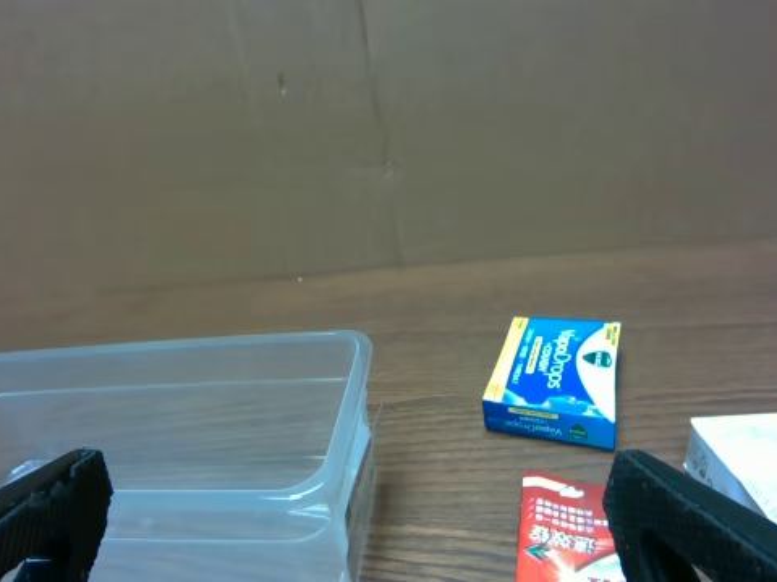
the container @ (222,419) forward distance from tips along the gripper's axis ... 22.4cm.
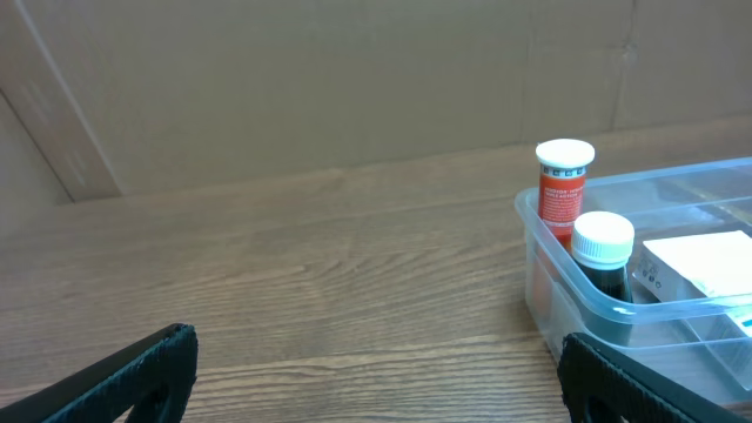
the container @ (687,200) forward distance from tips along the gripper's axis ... 19.7cm.
